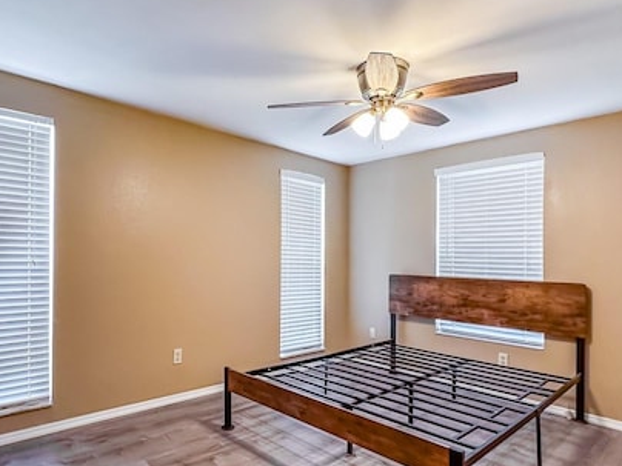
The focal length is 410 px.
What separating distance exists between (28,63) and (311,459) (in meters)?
2.99

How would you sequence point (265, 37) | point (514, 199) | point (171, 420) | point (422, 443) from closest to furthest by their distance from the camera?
point (422, 443), point (265, 37), point (171, 420), point (514, 199)

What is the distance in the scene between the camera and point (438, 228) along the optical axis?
14.3 feet

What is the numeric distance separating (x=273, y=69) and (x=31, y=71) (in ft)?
5.08

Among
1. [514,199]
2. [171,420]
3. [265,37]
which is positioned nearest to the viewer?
[265,37]

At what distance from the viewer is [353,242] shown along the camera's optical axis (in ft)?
16.6

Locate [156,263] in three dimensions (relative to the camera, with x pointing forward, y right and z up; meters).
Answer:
(3.30, -1.29, -0.26)

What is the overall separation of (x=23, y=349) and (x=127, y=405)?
2.89 ft

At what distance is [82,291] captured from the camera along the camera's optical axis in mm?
2838

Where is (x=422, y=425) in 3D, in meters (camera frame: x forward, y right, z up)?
(2.71, 0.72, -1.28)

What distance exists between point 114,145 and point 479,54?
2.50 m

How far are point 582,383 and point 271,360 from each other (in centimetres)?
265

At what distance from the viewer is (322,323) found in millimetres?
4793

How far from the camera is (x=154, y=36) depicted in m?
2.22

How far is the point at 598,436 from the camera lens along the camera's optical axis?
10.0ft

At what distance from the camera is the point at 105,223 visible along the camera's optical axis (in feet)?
9.85

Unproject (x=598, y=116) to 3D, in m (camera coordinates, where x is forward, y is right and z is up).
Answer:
(3.52, 2.17, 0.87)

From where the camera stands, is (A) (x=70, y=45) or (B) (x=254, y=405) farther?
(B) (x=254, y=405)

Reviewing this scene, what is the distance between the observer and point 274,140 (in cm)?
413

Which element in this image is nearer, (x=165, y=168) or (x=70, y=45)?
(x=70, y=45)

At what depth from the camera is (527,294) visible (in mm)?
3590

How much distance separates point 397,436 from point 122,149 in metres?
2.74

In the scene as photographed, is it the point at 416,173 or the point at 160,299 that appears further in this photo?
the point at 416,173
